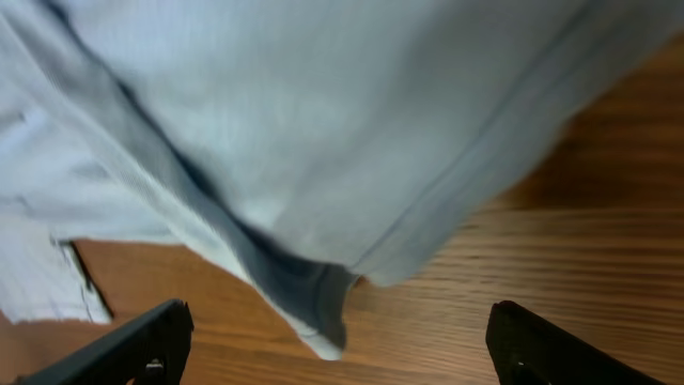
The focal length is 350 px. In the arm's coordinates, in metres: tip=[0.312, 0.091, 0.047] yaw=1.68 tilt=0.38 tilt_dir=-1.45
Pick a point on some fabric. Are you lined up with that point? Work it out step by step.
Fabric: pixel (305, 127)
Where the gripper would land: (383, 237)
Error right in the picture: about -0.032 m
Error up in the picture: about 0.040 m
Picture right, in the arm's axes = (cos(yaw), sin(yaw)) = (cos(1.68), sin(1.68)) = (-0.109, 0.994)
Picture up, in the arm's axes = (-sin(yaw), cos(yaw)) = (-0.994, -0.109)
Move = error right * picture right + error up * picture up = -0.032 * (-0.109, 0.994) + 0.040 * (-0.994, -0.109) = (-0.036, -0.036) m
Goal = tip + move = (0.312, 0.091) + (-0.036, -0.036) = (0.276, 0.055) m
Length of the move = sqrt((-0.036)^2 + (-0.036)^2) = 0.051 m
Lined up (within 0.02 m)? 0.051 >= 0.02, so no
